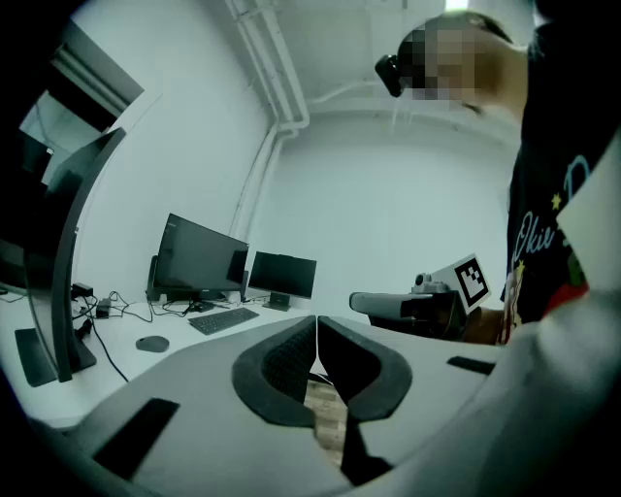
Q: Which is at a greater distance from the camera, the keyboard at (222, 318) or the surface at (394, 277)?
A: surface at (394, 277)
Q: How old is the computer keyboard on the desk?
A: Can't tell from the photo
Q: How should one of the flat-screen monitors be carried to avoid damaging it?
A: By its frame or stand, not pressing the screen
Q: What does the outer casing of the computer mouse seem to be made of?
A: It seems to be made of plastic.
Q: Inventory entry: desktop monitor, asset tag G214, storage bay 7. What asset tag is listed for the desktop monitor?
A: The asset tag listed for the desktop monitor is G214.
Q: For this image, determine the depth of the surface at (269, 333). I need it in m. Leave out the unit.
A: 0.07
